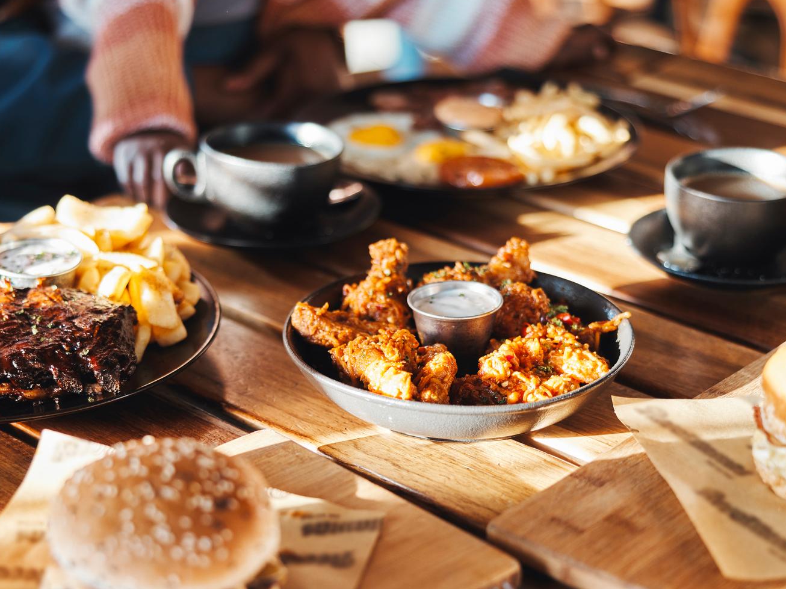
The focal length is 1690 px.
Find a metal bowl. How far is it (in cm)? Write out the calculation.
Pixel: (461, 414)
Opposite edges: (316, 384), (627, 361)
Size in the image = sqrt((627 - 316)**2 + (384 - 361)**2) = 312 px
Actual size ~ 18.3 cm
Depth = focal length * actual size / size in the image = 1690 * 18.3 / 312 = 99.1 cm
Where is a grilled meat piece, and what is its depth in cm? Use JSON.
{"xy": [18, 340], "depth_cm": 101.7}
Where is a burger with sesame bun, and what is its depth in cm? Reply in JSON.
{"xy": [161, 559], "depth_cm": 80.5}
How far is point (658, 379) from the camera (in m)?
1.10
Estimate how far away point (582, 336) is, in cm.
106.1
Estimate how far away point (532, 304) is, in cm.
107.5
